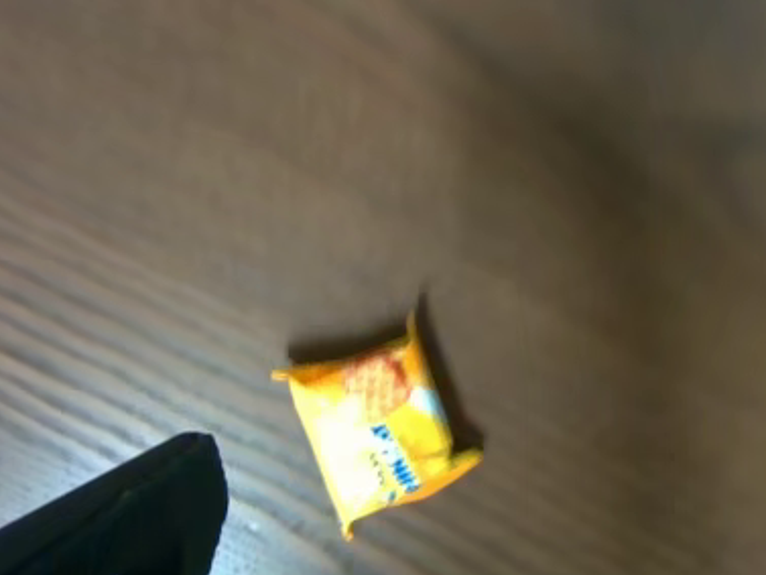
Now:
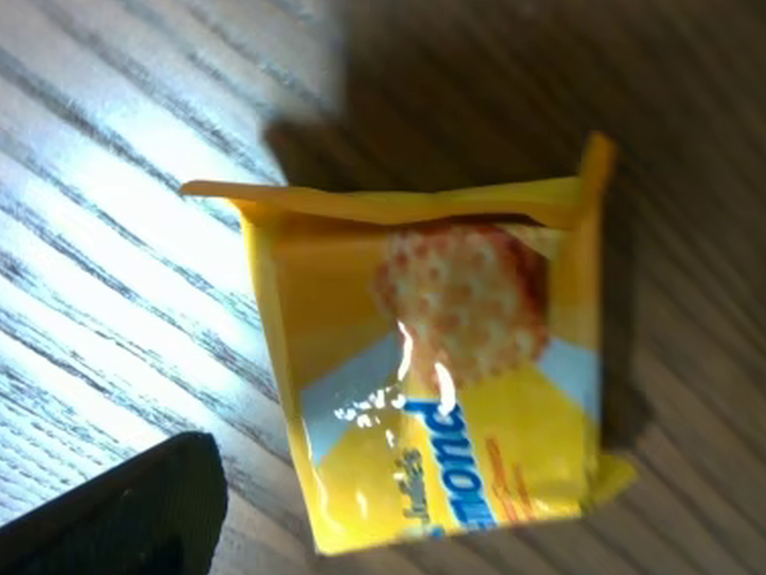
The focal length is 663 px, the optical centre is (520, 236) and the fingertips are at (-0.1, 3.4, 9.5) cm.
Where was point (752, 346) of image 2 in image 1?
[517, 388]
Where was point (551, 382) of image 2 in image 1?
[417, 406]
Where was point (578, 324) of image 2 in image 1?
[421, 379]
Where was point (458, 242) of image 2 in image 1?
[368, 361]
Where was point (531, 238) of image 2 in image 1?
[393, 354]
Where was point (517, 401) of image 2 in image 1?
[406, 417]
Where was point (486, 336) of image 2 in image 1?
[387, 394]
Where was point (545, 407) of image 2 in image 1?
[418, 417]
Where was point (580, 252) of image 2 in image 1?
[412, 351]
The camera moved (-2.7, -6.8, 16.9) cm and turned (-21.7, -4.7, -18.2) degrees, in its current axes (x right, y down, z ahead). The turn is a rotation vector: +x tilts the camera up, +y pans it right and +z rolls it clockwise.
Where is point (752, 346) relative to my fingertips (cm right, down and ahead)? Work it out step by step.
Match in image 1: (517, 388)
Lens distortion: small
With the camera's turn undone = (517, 388) rotated by (21.7, 4.7, 18.2) degrees = (564, 138)
Shift in y = 138 − 346 = -208 px
Pixels from centre = 138 − 236 = -98 px
Depth = (focal length × move down − pixels from centre × move ahead) / shift = (663 × (-6.8) − (-98) × 16.9) / (-208) = (-4508.4 − (-1656.2)) / (-208) = -2852.2 / (-208) = 13.7 cm
Right of the camera = (x − centre x) × depth / focal length = (752 − 520) × 13.7 / 663 = 4.8 cm
Down from the camera = (y − centre y) × depth / focal length = (346 − 236) × 13.7 / 663 = 2.3 cm
From the fingertips = (right, down, depth) − fingertips = (4.8, 2.3, 13.7) − (-0.1, 3.4, 9.5) = (4.9, -1.1, 4.2) cm
Between the fingers? no
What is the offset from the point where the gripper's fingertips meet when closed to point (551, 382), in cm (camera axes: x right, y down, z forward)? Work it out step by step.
Match in image 1: (417, 406)
Lens distortion: small
With the camera's turn undone = (417, 406) rotated by (21.7, 4.7, 18.2) degrees = (466, 123)
Shift in y = 123 − 382 = -259 px
Pixels from centre = 123 − 236 = -113 px
Depth = (focal length × move down − pixels from centre × move ahead) / shift = (663 × (-6.8) − (-113) × 16.9) / (-259) = (-4508.4 − (-1909.7)) / (-259) = -2598.7 / (-259) = 10.0 cm
Right of the camera = (x − centre x) × depth / focal length = (551 − 520) × 10.0 / 663 = 0.5 cm
Down from the camera = (y − centre y) × depth / focal length = (382 − 236) × 10.0 / 663 = 2.2 cm
From the fingertips = (right, down, depth) − fingertips = (0.5, 2.2, 10.0) − (-0.1, 3.4, 9.5) = (0.6, -1.2, 0.5) cm
Between the fingers? maybe
